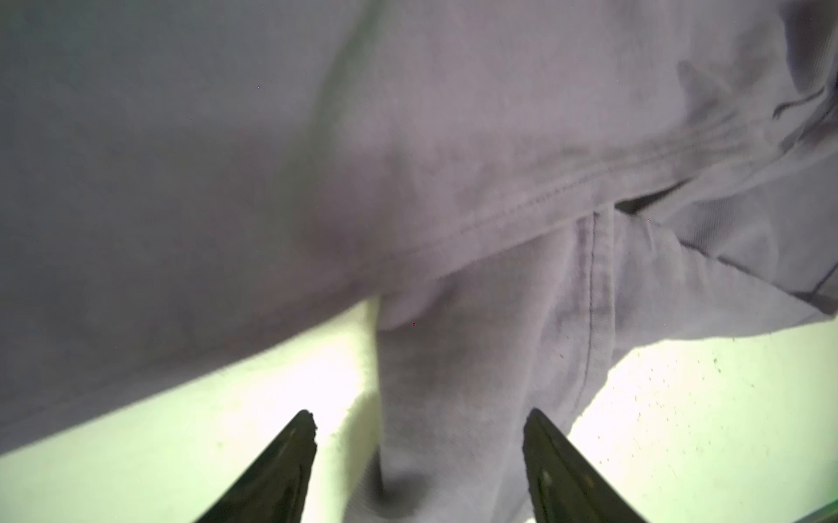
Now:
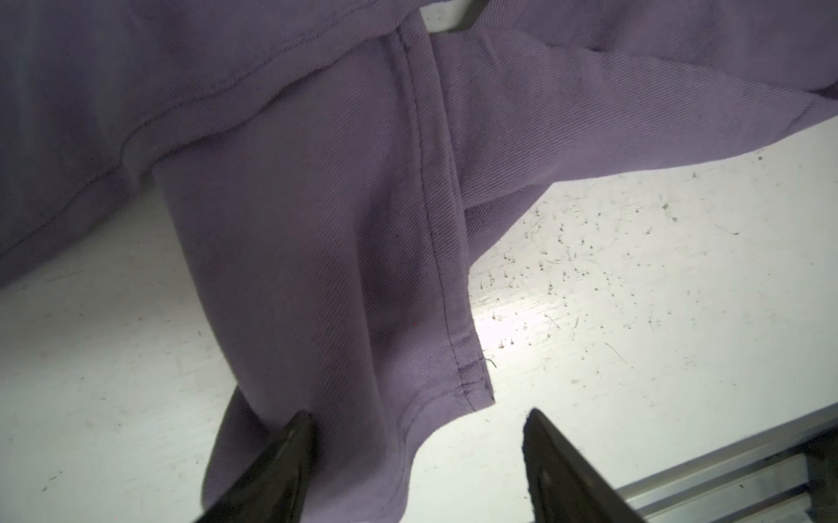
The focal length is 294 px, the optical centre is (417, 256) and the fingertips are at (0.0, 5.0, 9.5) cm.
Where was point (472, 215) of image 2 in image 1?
[615, 355]
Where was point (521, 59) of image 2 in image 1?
[669, 251]
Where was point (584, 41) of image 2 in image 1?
[698, 246]
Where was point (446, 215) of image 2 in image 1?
[603, 353]
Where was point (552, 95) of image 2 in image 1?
[684, 285]
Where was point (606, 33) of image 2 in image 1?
[702, 241]
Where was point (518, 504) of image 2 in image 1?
out of view
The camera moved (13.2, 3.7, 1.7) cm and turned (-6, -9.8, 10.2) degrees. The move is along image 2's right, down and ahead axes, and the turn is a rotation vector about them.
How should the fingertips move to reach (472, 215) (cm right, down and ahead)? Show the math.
Same point in image 1: (615, 355)
Lens distortion: small
Corrected for the turn = (615, 355) rotated by (6, 9.8, -10.2) degrees = (706, 289)
Parallax in x = 706 - 472 = 234 px
Pixels from centre = 706 - 417 = 289 px
Depth = (focal length * move right - pixels from centre * move ahead) / parallax = (294 * 13.2 - 289 * 1.7) / 234 = (3880.8 - 491.3) / 234 = 3389.5 / 234 = 14.5 cm
Right of the camera = (x - centre x) * depth / focal length = (472 - 417) * 14.5 / 294 = 2.7 cm
Down from the camera = (y - centre y) * depth / focal length = (215 - 256) * 14.5 / 294 = -2.0 cm
Offset = (right, down, depth) - fingertips = (2.7, -2.0, 14.5) - (0.0, 5.0, 9.5) = (2.7, -7.0, 5.0) cm
If I closed now, would that point be between the fingertips? no
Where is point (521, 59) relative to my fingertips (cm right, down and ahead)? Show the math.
Same point in image 1: (669, 251)
Lens distortion: small
Corrected for the turn = (669, 251) rotated by (6, 9.8, -10.2) degrees = (769, 157)
Parallax in x = 769 - 521 = 248 px
Pixels from centre = 769 - 417 = 352 px
Depth = (focal length * move right - pixels from centre * move ahead) / parallax = (294 * 13.2 - 352 * 1.7) / 248 = (3880.8 - 598.4) / 248 = 3282.4 / 248 = 13.2 cm
Right of the camera: about 4.7 cm
Down from the camera: about -8.3 cm
Offset = (right, down, depth) - fingertips = (4.7, -8.3, 13.2) - (0.0, 5.0, 9.5) = (4.7, -13.3, 3.7) cm
If I closed now, would that point be between the fingertips? no
